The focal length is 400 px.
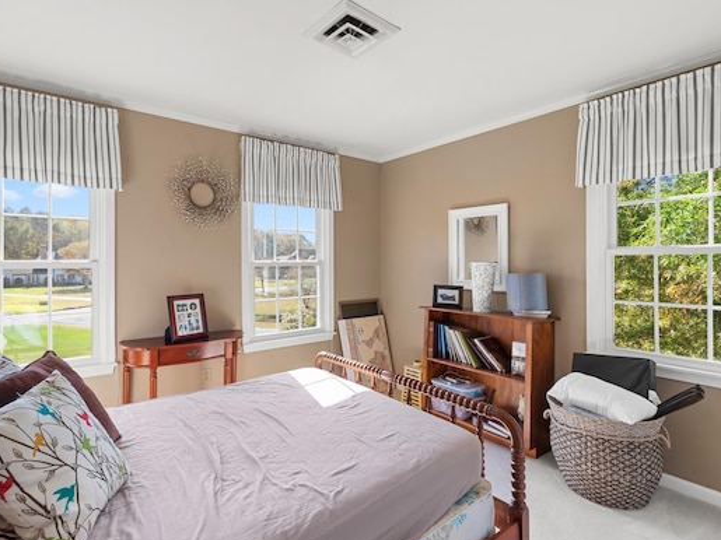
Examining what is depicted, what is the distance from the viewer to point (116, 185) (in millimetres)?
2696

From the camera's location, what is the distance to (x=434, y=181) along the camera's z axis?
12.5 ft

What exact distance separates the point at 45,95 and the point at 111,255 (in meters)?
1.09

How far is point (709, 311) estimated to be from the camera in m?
2.47

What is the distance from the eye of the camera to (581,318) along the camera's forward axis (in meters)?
2.87

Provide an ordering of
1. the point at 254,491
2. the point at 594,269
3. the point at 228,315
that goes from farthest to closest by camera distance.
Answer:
the point at 228,315
the point at 594,269
the point at 254,491

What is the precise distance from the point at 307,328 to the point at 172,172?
6.11 feet

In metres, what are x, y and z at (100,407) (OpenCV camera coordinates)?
(-1.04, 0.55, 1.56)

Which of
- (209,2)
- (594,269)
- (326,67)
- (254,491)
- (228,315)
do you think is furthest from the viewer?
(228,315)

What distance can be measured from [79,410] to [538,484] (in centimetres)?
255

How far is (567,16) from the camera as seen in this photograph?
1878mm

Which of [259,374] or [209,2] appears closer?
[209,2]

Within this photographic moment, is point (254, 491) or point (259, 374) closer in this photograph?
point (254, 491)

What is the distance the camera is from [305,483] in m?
1.30

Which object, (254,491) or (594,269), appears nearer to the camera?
(254,491)

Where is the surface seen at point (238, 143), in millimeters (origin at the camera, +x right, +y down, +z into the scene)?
(-1052, -1091, 3338)

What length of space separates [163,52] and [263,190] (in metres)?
1.44

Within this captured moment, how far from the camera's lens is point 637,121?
2.52 metres

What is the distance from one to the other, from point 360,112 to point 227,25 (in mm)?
1349

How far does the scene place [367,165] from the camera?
14.1ft

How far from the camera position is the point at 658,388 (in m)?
2.59

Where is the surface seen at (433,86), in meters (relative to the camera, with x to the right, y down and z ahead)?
(0.47, -1.22, 2.61)

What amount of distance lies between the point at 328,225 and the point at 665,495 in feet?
10.4
